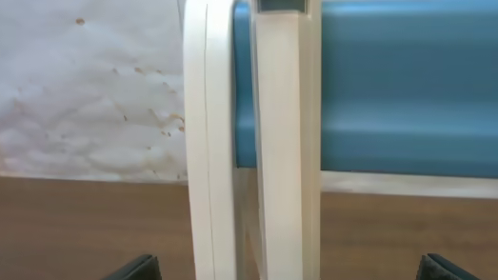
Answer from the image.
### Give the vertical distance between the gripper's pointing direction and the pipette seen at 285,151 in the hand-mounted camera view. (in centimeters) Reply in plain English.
Move 2.6cm up.

